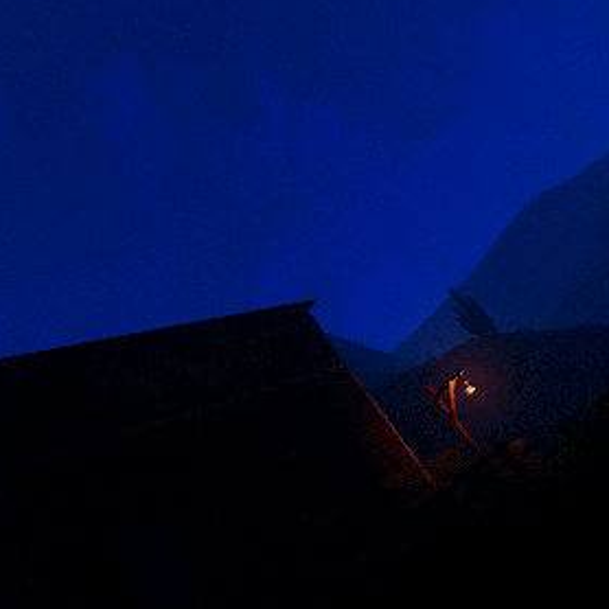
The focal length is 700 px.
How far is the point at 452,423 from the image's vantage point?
18.5 meters

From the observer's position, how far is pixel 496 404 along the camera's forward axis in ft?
111

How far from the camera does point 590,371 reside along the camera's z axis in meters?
36.3

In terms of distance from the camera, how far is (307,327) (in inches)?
767

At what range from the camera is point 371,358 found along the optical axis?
61.1 m

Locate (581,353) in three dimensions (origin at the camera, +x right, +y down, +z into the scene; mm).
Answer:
(15110, 2759, 38476)

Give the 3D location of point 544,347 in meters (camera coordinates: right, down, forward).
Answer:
(12.93, 2.37, 38.02)

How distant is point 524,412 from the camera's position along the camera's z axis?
32.8 metres

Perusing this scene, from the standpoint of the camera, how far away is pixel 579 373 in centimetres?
3607

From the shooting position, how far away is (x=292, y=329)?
19050 mm

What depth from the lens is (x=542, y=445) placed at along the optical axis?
25798 millimetres
